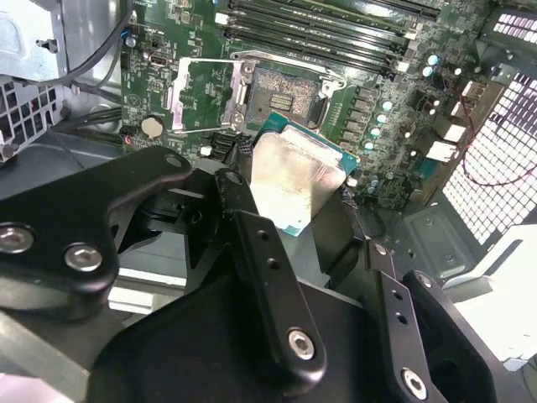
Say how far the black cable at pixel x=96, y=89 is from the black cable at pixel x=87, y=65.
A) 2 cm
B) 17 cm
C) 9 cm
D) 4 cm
C
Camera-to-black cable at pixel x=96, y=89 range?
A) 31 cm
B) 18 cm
A
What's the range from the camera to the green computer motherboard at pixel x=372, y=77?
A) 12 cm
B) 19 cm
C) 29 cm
C
